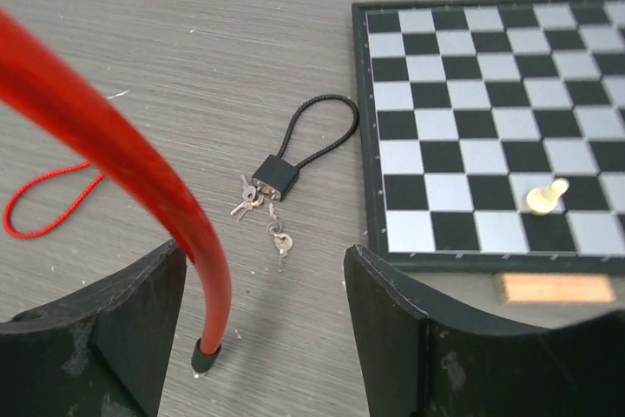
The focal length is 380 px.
### In this picture, the wooden block is left of the gripper or right? Return JSON.
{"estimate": "right"}

### How far is the pale pawn laterally from where the fingertips are (cm)? No need to be exact. Return JSON. Positive means right.
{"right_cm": 22}

### After going 9.9 cm forward, am I still short of the wooden block? Return JSON.
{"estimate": false}

### How far is it from the fingertips to the small black padlock (cm)? No need to be exact. Return JSON.
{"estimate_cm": 19}

### Teleop check — nudging the hand 24 cm forward, would it still be short of the pale pawn? Return JSON.
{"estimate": false}

